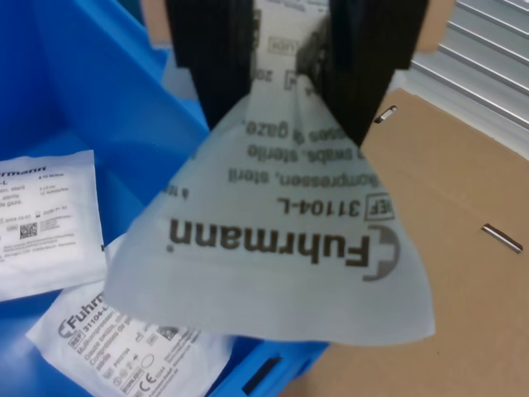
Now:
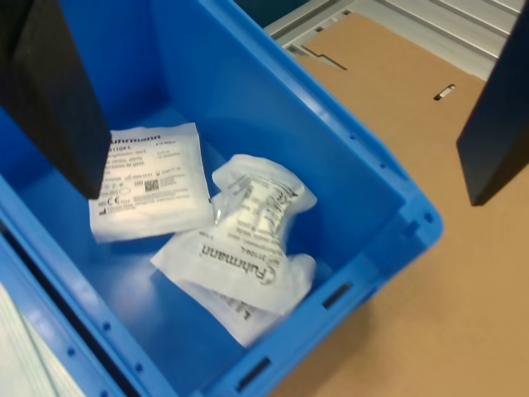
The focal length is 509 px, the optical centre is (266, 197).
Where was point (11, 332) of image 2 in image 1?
out of view
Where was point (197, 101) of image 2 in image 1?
[95, 124]
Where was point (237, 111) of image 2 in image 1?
[138, 136]
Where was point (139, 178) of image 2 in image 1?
[13, 221]
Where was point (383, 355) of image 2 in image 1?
out of view
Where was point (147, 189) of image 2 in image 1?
[22, 236]
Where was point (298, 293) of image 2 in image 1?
[213, 370]
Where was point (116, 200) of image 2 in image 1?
out of view
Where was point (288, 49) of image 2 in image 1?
hidden
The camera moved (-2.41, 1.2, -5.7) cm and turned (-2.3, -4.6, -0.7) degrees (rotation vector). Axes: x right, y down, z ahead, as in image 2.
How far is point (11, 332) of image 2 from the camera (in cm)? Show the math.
Match in image 1: out of view, so can't triangulate
Depth by eye ≈ 30.2 cm
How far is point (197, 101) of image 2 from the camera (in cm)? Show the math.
Match in image 1: (95, 124)
Lens distortion: small
Corrected for the turn = (95, 124) rotated by (2.3, 4.6, 0.7) degrees = (139, 103)
Disparity in x = 139 - 197 = -58 px
Pixels from centre = 139 - 266 = -127 px
Depth = (focal length × move right - pixels from centre × move ahead) / disparity = (509 × (-2.41) - (-127) × (-5.7)) / (-58) = (-1226.69 - 723.9) / (-58) = -1950.59 / (-58) = 33.6 cm
